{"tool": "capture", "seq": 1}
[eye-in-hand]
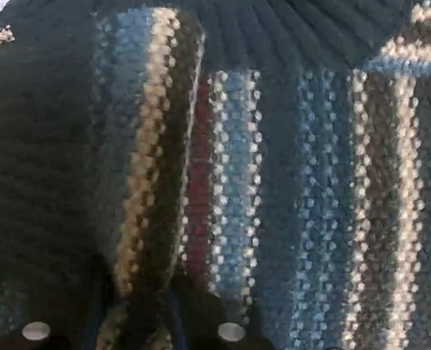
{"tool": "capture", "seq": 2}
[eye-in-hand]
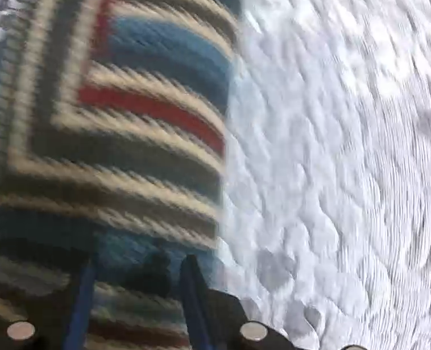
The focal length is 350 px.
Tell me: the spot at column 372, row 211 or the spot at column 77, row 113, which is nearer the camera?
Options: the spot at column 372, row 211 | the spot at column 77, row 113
the spot at column 77, row 113
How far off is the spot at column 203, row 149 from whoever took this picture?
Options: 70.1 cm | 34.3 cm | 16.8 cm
16.8 cm
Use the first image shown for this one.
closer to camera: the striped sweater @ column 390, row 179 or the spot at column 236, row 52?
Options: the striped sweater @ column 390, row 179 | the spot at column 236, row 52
the striped sweater @ column 390, row 179
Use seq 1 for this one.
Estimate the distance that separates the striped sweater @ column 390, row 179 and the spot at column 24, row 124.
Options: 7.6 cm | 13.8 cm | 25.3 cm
13.8 cm
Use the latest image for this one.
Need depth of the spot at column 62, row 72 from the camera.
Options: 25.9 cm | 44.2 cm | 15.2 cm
15.2 cm
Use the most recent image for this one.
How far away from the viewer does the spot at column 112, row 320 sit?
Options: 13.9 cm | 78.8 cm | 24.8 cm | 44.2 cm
13.9 cm
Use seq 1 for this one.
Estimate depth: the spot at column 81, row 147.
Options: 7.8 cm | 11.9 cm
11.9 cm
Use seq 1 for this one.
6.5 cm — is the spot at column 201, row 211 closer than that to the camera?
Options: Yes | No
No
